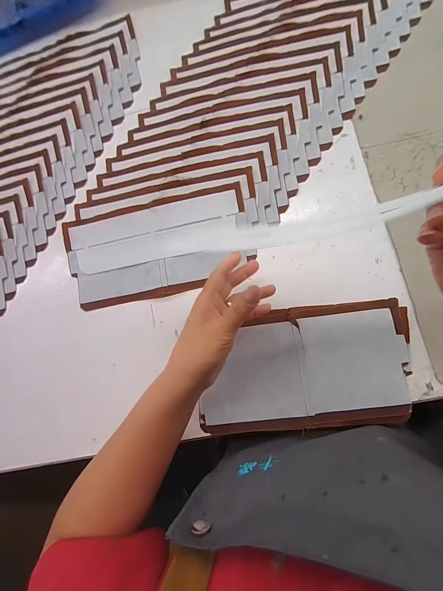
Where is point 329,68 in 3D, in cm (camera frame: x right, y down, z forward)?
(14.3, -30.1, 36.2)

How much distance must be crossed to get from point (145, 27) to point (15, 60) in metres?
0.212

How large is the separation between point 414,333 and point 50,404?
498 millimetres

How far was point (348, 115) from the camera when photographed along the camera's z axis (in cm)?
36.0

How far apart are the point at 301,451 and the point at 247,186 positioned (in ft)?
0.994

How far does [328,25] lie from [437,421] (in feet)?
1.802

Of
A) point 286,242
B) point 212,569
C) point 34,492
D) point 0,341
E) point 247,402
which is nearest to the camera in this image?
point 212,569

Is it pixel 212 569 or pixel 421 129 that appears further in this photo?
pixel 421 129

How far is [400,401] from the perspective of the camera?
29.8 cm

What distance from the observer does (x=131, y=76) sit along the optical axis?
399mm

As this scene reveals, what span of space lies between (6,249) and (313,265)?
422mm

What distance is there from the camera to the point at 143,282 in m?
0.355

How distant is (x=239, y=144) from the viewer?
0.360m

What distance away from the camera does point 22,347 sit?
1.283ft

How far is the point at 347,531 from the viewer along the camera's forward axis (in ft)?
0.519

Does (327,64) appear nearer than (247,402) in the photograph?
No

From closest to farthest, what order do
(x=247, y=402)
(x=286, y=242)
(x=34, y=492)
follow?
(x=247, y=402) → (x=286, y=242) → (x=34, y=492)

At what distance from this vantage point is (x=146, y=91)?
39.5 cm

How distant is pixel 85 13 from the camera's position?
425 millimetres

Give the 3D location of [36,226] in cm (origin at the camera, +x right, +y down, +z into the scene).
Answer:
(-26.3, -9.8, 38.7)

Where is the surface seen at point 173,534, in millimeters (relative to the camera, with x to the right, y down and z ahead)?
(-33, 161, 184)

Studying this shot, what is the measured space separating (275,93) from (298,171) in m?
0.111
